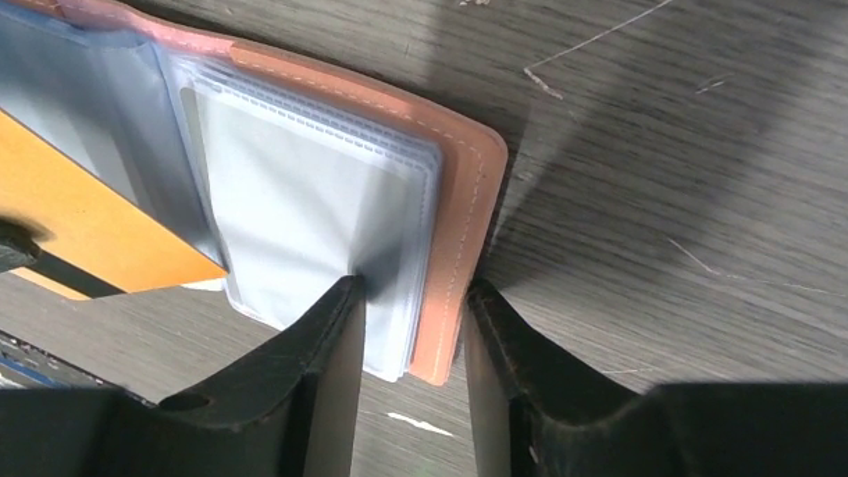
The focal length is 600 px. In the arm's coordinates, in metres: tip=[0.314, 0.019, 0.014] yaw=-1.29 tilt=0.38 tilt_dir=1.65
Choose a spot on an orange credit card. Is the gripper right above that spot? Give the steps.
Orange credit card: pixel (7, 188)
Going straight down, the gripper lands at: (411, 288)
Error right in the image ≈ -0.081 m
Error up in the image ≈ 0.032 m
Image right, in the arm's axes = (cos(yaw), sin(yaw)) = (cos(-1.29), sin(-1.29)) = (0.277, -0.961)
Image up, in the arm's axes = (-sin(yaw), cos(yaw)) = (0.961, 0.277)
Move = error right × image right + error up × image up = -0.081 × (0.277, -0.961) + 0.032 × (0.961, 0.277) = (0.008, 0.087) m
Goal = tip + move = (0.314, 0.019) + (0.008, 0.087) = (0.322, 0.106) m
Length of the move = √(0.008² + 0.087²) = 0.087 m
Lined up (within 0.02 m)? 0.087 ≥ 0.02, so no
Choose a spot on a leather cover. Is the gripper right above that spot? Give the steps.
Leather cover: pixel (460, 223)
Going straight down, the gripper lands at: (411, 288)
Error right in the image ≈ 0.012 m
Error up in the image ≈ 0.030 m
Image right, in the arm's axes = (cos(yaw), sin(yaw)) = (cos(-1.29), sin(-1.29)) = (0.277, -0.961)
Image up, in the arm's axes = (-sin(yaw), cos(yaw)) = (0.961, 0.277)
Move = error right × image right + error up × image up = 0.012 × (0.277, -0.961) + 0.030 × (0.961, 0.277) = (0.032, -0.003) m
Goal = tip + move = (0.314, 0.019) + (0.032, -0.003) = (0.346, 0.016) m
Length of the move = √(0.032² + (-0.003)²) = 0.032 m
Lined up (within 0.02 m)? 0.032 ≥ 0.02, so no
